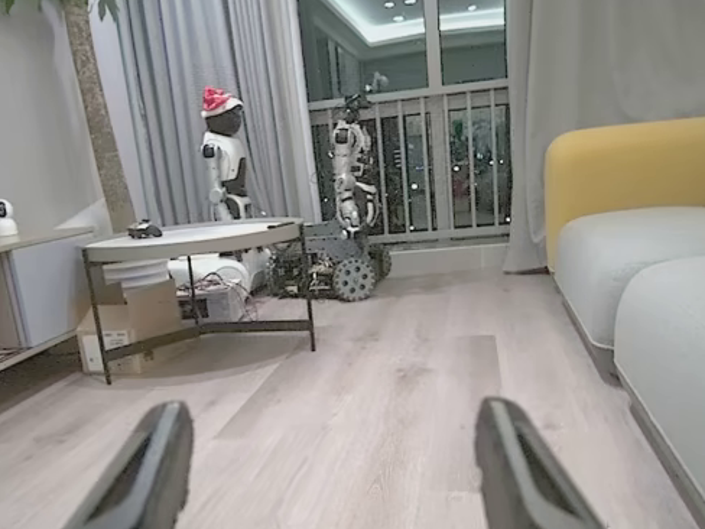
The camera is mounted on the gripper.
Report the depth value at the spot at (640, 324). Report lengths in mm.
1488 mm.

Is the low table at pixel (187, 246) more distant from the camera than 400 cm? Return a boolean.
False

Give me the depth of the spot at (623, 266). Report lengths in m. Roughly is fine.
1.78 m.

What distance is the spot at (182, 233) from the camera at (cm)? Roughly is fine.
251 cm.

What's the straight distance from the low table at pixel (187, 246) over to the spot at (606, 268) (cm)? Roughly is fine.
123 cm.

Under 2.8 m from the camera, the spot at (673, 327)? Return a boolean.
True

